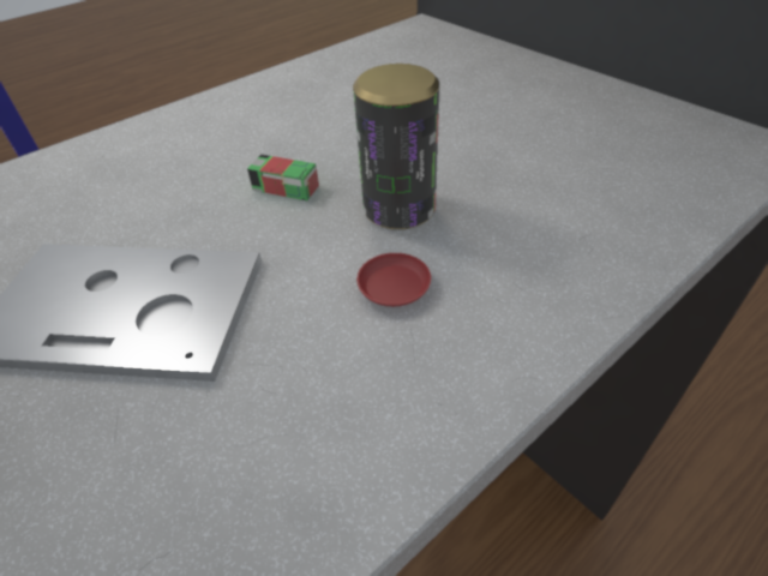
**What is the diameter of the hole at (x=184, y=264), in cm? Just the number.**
2.3

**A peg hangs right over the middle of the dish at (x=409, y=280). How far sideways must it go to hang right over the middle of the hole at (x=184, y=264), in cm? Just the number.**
17.1

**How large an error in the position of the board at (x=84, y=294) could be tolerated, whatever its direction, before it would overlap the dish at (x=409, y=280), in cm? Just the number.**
8.4

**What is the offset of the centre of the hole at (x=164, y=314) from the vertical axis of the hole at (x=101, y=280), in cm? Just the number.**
7.3

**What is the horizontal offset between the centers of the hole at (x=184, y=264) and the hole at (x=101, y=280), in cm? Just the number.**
6.5

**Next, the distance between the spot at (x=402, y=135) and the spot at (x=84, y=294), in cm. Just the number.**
27.3

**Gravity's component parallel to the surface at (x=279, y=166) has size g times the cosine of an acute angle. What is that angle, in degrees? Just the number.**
90

